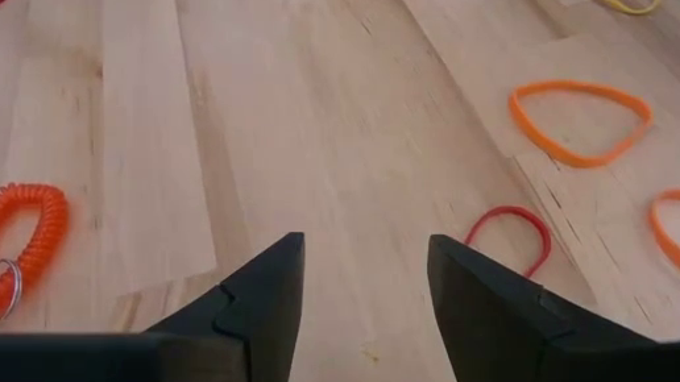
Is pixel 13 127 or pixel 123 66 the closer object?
pixel 13 127

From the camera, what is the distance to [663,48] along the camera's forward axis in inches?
9.45

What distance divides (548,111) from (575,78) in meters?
0.031

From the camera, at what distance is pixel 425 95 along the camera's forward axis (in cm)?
22.4

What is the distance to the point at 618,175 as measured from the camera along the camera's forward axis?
0.644 ft

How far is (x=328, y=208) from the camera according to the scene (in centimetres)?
18.9

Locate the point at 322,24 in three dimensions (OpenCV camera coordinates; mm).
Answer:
(-11, -101, 255)

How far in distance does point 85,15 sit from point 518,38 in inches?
10.56

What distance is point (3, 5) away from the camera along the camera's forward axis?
27.0 cm

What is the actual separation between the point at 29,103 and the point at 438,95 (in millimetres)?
220

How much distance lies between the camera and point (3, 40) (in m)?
0.252

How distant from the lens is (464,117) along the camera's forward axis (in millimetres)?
215

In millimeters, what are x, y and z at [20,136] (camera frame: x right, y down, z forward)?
(-164, -28, 213)

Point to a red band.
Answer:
(511,236)

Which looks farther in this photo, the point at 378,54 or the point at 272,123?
the point at 378,54

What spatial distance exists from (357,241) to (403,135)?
0.062 metres

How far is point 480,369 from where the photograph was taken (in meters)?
0.081

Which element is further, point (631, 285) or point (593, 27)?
point (593, 27)
